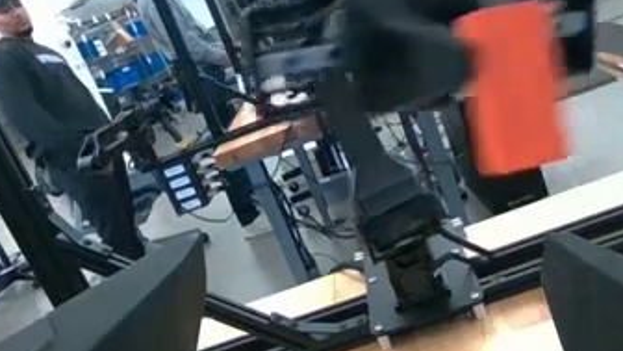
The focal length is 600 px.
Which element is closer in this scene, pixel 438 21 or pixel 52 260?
pixel 438 21

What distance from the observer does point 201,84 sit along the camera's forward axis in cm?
205.5

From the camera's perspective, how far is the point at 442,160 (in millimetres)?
2271

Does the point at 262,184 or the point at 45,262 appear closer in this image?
the point at 45,262

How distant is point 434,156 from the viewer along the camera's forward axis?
2.263m

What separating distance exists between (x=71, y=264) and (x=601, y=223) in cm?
58.7

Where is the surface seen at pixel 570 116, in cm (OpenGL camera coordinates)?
(142.7, 32.9, -325.5)

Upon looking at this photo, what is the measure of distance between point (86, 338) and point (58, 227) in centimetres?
63.0

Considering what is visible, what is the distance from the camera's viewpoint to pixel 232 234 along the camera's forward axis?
3.400 metres

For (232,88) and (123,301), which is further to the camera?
(232,88)

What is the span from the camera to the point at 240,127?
2058mm

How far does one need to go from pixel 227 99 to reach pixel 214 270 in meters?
1.127

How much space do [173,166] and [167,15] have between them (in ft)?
1.624

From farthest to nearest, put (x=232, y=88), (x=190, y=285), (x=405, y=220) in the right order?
1. (x=232, y=88)
2. (x=405, y=220)
3. (x=190, y=285)

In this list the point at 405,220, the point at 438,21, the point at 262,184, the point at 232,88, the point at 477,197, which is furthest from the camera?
the point at 477,197

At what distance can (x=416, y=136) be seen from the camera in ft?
7.335

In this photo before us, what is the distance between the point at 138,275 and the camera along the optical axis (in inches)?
3.39

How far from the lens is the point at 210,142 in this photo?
2015 millimetres

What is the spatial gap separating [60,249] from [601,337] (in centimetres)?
64.5

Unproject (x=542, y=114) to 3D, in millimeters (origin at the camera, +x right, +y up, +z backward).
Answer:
(92, 24, -234)

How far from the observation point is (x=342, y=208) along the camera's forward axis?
281.0cm

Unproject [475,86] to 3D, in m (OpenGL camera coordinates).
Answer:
(0.067, 0.036, -0.241)
